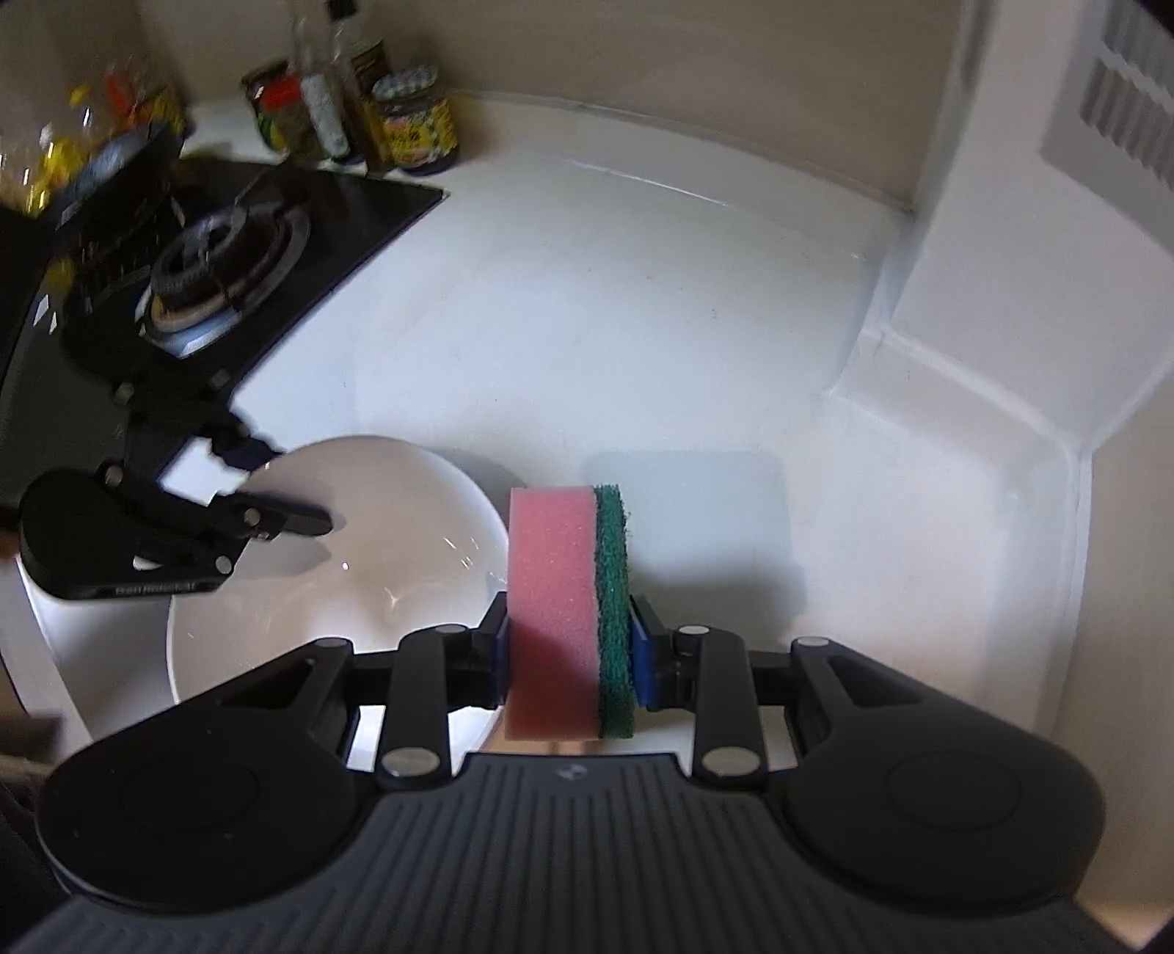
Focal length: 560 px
breadth of the sponge seen at (569,609) (centimetres): 2.8
